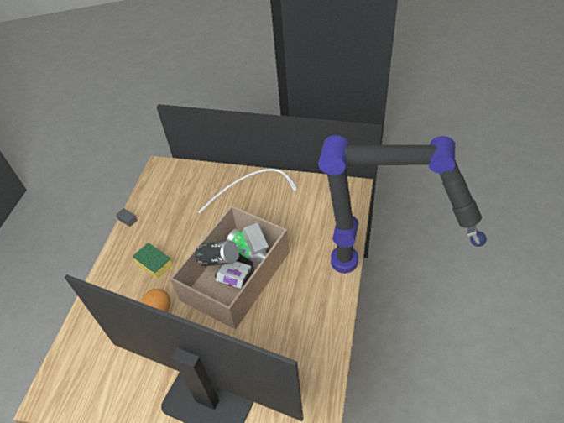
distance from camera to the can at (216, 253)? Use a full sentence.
The can at (216, 253) lies at roughly 5 ft from the camera.
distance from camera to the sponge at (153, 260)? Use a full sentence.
The sponge at (153, 260) lies at roughly 5 ft from the camera.
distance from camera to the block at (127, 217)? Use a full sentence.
The block at (127, 217) lies at roughly 6 ft from the camera.
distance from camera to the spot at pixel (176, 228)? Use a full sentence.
The spot at pixel (176, 228) lies at roughly 6 ft from the camera.
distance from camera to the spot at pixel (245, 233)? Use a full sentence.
The spot at pixel (245, 233) lies at roughly 5 ft from the camera.
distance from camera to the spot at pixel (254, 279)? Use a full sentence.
The spot at pixel (254, 279) lies at roughly 5 ft from the camera.
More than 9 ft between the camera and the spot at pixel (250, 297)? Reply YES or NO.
NO
